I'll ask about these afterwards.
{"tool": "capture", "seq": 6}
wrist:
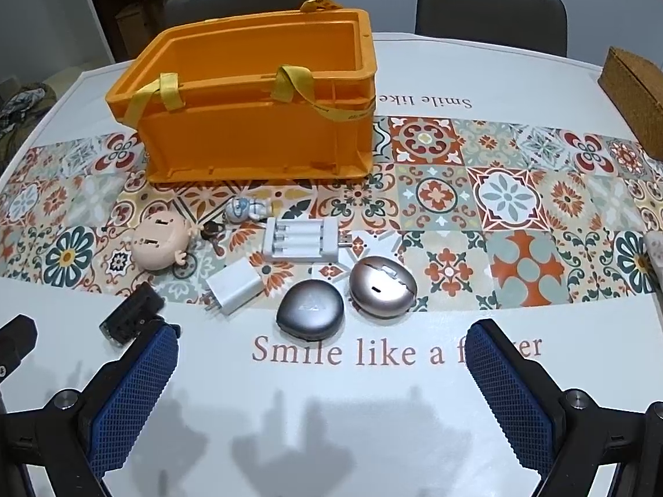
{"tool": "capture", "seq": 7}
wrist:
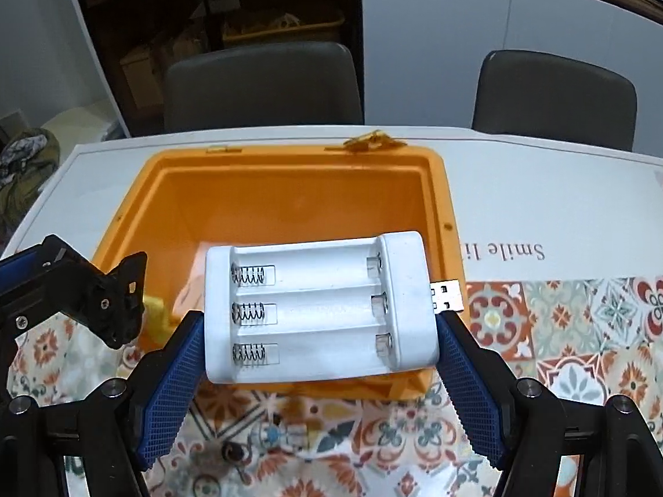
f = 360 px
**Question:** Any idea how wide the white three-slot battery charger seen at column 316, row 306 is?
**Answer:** That'd be about 47 millimetres.

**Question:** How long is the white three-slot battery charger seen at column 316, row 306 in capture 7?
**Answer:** It's about 73 millimetres long.

